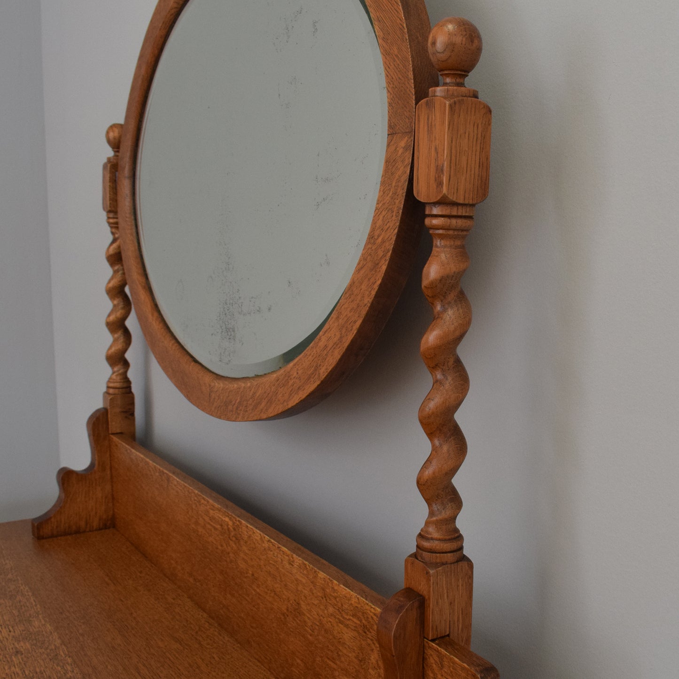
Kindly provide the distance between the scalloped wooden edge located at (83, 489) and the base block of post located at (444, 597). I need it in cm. ~92.8 centimetres
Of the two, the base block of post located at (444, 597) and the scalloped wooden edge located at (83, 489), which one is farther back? I think the scalloped wooden edge.
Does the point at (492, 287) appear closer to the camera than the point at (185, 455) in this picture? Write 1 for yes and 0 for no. 1
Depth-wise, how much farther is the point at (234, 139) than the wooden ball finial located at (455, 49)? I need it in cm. About 42.1 centimetres further away.
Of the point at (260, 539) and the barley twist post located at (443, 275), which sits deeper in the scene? The point at (260, 539) is the more distant one.
